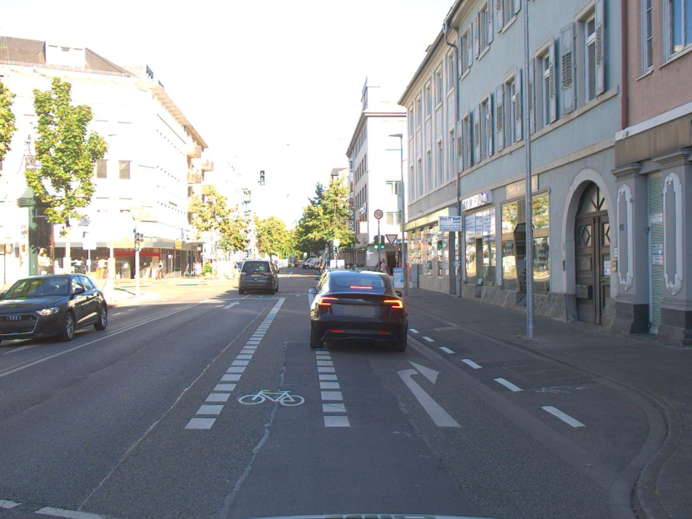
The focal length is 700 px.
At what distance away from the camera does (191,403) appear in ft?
26.3

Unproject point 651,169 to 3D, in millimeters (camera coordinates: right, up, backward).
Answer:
(5846, 1637, -13369)

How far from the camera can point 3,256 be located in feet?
184

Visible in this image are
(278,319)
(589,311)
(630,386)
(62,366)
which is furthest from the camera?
(278,319)

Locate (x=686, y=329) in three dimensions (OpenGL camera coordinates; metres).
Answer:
(5.84, -1.14, -12.00)

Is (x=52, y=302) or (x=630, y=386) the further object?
(x=52, y=302)

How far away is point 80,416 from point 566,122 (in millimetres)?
14073

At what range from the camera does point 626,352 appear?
36.8 ft

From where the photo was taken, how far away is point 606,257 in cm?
1617

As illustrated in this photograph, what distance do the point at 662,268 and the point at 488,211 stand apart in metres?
12.1

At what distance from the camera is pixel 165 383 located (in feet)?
30.7

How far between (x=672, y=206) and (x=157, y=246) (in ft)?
167

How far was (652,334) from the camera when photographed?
1344 cm

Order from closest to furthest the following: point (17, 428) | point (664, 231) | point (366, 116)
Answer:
1. point (17, 428)
2. point (664, 231)
3. point (366, 116)

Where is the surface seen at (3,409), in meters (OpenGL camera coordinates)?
(-3.78, -1.58, -7.71)

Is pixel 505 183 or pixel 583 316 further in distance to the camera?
pixel 505 183

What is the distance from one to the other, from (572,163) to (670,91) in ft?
15.5

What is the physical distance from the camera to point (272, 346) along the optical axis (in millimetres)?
13634

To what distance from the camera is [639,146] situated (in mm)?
13586

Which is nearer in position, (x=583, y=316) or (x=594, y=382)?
(x=594, y=382)

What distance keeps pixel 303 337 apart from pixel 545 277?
9.50 metres

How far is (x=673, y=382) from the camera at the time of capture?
8.67 m

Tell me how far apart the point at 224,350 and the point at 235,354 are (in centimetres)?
70
